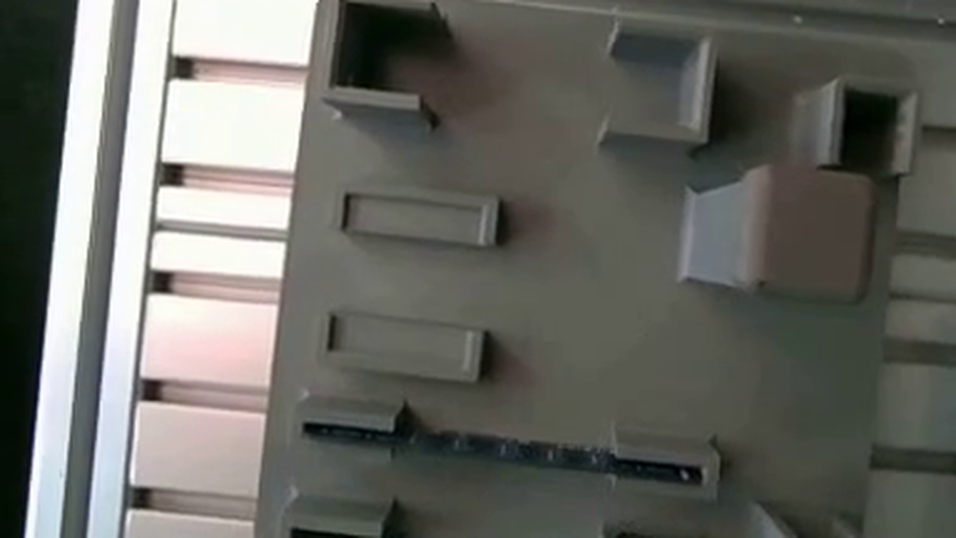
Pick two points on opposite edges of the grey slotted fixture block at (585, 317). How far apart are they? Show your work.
Real size: about 21.6 cm
Edge pixels: (285, 287), (880, 347)
Size in the image = sqrt((880 - 285)^2 + (347 - 287)^2) = 598 px
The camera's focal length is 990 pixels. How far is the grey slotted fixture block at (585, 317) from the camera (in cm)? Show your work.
Distance = focal length * real size / size in the image = 990 * 21.6 / 598 = 35.8 cm
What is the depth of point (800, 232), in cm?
21.7
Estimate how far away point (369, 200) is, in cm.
34.8
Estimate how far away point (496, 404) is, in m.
0.355
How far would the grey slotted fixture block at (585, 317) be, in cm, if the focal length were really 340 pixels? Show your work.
Distance = focal length * real size / size in the image = 340 * 21.6 / 598 = 12.3 cm
